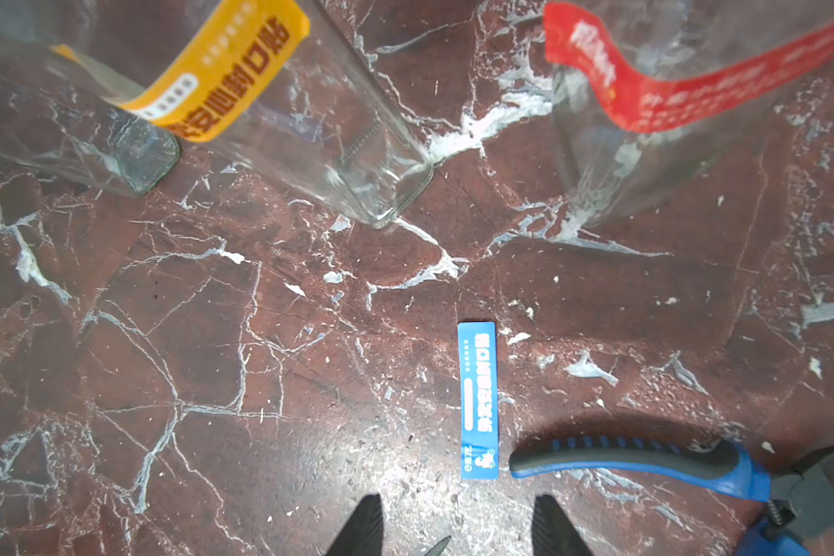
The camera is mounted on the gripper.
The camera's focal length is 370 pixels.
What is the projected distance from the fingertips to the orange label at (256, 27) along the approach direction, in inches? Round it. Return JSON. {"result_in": 2}
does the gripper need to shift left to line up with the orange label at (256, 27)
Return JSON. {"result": true}
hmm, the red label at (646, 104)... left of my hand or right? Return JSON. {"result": "right"}
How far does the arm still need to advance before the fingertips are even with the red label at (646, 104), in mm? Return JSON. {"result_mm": 26}
